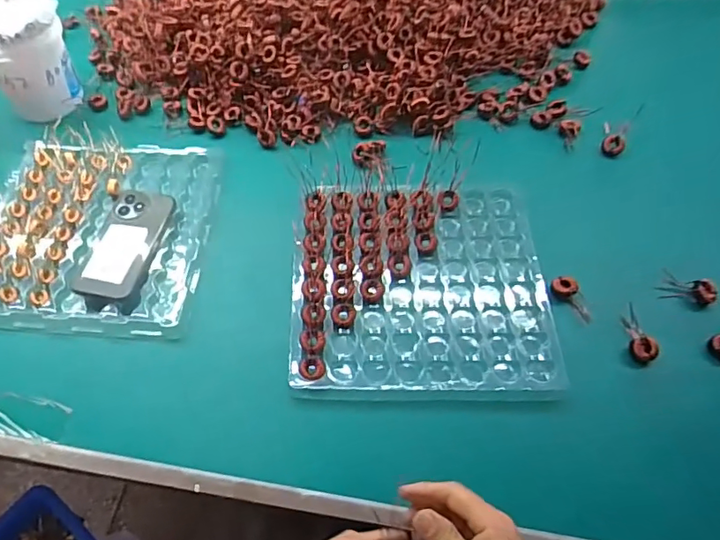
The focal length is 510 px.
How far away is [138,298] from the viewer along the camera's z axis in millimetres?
569

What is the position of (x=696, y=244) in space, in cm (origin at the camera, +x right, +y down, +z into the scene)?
(57.4, -3.7, 95.8)

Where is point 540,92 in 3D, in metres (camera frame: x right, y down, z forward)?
(0.250, -0.247, 0.784)

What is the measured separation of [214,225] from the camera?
645mm

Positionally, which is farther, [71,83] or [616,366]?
[71,83]

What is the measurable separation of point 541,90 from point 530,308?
0.360m

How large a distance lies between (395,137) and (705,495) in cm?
54.6

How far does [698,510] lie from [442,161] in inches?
18.55

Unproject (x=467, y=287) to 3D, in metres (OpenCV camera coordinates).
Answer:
(0.119, 0.022, 0.599)

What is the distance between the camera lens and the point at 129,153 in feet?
2.257

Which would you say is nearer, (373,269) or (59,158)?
(373,269)

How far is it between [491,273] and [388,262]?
0.123 m

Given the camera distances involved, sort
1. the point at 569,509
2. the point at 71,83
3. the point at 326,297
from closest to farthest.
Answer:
the point at 326,297
the point at 569,509
the point at 71,83

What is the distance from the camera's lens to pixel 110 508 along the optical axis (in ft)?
3.510

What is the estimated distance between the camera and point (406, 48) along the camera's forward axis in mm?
767

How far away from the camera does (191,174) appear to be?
0.688 metres

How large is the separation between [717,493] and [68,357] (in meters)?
0.688

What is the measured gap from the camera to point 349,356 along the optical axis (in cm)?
54.2

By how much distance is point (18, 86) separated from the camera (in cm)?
68.8

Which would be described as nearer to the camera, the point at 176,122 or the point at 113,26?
the point at 176,122

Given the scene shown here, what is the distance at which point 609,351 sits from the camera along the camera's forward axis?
1.953ft

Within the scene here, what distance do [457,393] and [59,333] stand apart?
0.441m

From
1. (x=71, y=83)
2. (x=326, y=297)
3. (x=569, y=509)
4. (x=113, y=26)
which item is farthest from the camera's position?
(x=113, y=26)
